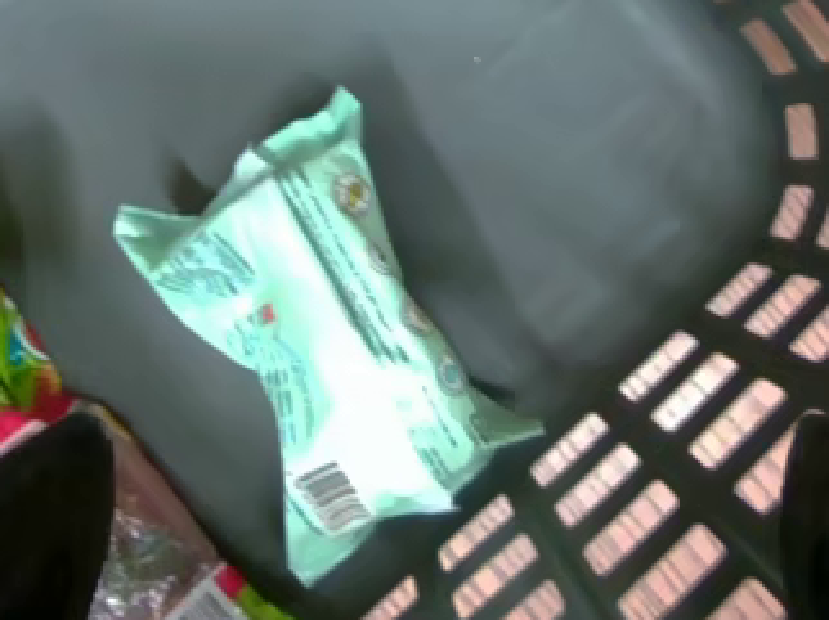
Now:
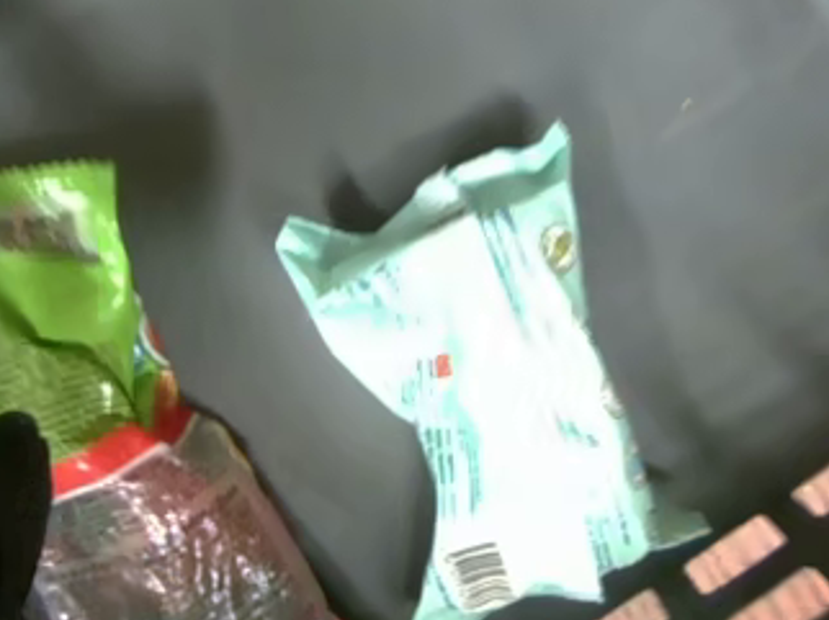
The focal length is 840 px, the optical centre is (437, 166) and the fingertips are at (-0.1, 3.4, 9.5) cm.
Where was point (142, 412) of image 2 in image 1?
[21, 399]
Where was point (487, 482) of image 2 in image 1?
[318, 409]
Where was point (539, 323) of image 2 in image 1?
[341, 263]
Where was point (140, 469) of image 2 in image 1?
[16, 444]
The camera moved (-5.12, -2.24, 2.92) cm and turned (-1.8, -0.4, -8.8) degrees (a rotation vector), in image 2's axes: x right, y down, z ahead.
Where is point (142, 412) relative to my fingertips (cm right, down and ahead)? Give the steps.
Match in image 1: (21, 399)
Lens distortion: small
Corrected for the turn = (21, 399) rotated by (1.8, 0.4, 8.8) degrees = (3, 305)
Parallax in x = 3 - 142 = -139 px
Pixels from centre = 3 - 437 = -434 px
Depth = (focal length * move right - pixels from centre * move ahead) / parallax = (840 * (-5.12) - (-434) * 2.92) / (-139) = (-4300.8 - (-1267.28)) / (-139) = -3033.52 / (-139) = 21.8 cm
Right of the camera = (x - centre x) * depth / focal length = (142 - 437) * 21.8 / 840 = -7.7 cm
Down from the camera = (y - centre y) * depth / focal length = (412 - 166) * 21.8 / 840 = 6.4 cm
From the fingertips = (right, down, depth) - fingertips = (-7.7, 6.4, 21.8) - (-0.1, 3.4, 9.5) = (-7.6, 3.0, 12.3) cm
Would the fingertips close on that exact spot? no
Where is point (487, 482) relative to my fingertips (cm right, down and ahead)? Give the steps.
Match in image 1: (318, 409)
Lens distortion: small
Corrected for the turn = (318, 409) rotated by (1.8, 0.4, 8.8) degrees = (291, 360)
Parallax in x = 291 - 487 = -196 px
Pixels from centre = 291 - 437 = -146 px
Depth = (focal length * move right - pixels from centre * move ahead) / parallax = (840 * (-5.12) - (-146) * 2.92) / (-196) = (-4300.8 - (-426.32)) / (-196) = -3874.48 / (-196) = 19.8 cm
Right of the camera = (x - centre x) * depth / focal length = (487 - 437) * 19.8 / 840 = 1.2 cm
Down from the camera = (y - centre y) * depth / focal length = (482 - 166) * 19.8 / 840 = 7.4 cm
From the fingertips = (right, down, depth) - fingertips = (1.2, 7.4, 19.8) - (-0.1, 3.4, 9.5) = (1.3, 4.0, 10.3) cm
Would the fingertips close on that exact spot? no
